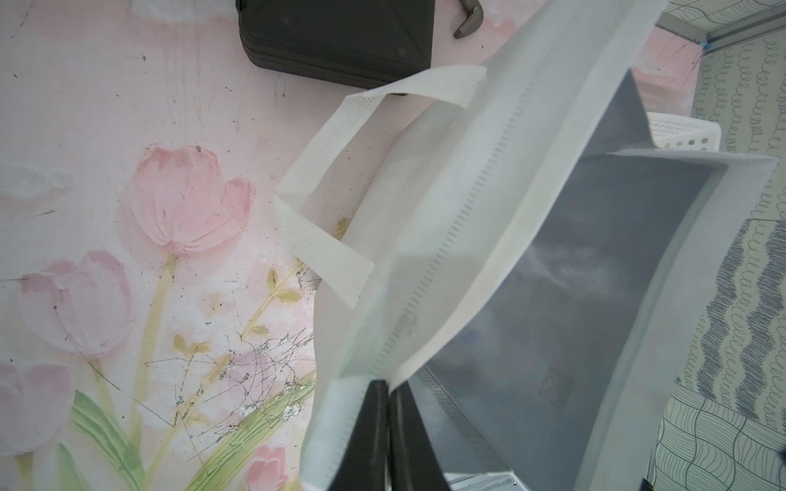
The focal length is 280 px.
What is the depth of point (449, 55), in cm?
36.6
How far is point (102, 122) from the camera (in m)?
0.26
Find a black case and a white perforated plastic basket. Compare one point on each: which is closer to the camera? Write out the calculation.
Black case: at (361, 43), depth ~ 26.7 cm
White perforated plastic basket: at (686, 130), depth ~ 47.3 cm
Depths: 26.7 < 47.3
Answer: black case
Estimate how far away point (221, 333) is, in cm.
31.6
